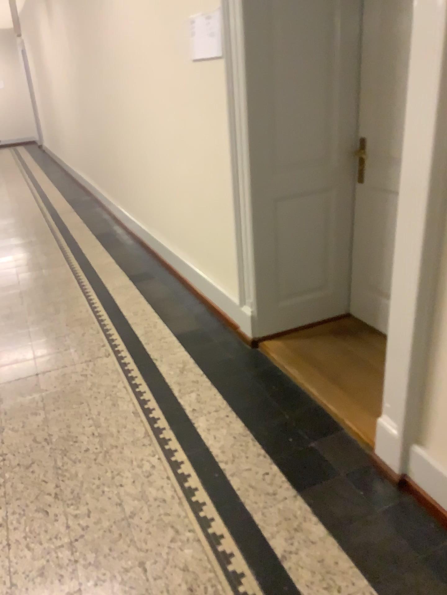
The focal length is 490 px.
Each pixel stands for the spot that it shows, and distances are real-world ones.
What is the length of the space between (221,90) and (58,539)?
87.2 inches

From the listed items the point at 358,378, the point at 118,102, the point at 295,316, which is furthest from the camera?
the point at 118,102

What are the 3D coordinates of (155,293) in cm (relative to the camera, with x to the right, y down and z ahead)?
(-49, 1, 362)

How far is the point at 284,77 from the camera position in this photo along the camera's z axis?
2279mm

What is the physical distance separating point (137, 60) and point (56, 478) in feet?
10.4

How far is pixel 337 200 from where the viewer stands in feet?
8.76

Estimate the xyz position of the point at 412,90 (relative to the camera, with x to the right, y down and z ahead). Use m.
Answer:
(0.53, -0.56, 1.36)

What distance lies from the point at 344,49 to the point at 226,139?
2.41ft

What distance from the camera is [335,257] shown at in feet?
9.22

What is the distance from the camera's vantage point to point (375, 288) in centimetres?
277

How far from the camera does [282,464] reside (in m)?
1.95

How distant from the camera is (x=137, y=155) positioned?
4.43m

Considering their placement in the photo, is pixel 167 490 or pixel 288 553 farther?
pixel 167 490

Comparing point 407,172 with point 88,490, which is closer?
point 407,172

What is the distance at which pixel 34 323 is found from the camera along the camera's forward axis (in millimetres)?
3287

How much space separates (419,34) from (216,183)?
5.67 ft

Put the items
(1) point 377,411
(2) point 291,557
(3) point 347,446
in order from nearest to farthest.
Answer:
(2) point 291,557, (3) point 347,446, (1) point 377,411

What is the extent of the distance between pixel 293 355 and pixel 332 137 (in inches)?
45.6

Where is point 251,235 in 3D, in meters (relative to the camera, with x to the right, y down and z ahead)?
(0.15, -0.30, 2.58)

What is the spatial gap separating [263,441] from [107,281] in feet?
7.38

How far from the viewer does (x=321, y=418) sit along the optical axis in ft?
7.21

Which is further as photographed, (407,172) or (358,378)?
(358,378)

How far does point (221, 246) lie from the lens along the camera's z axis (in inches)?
119
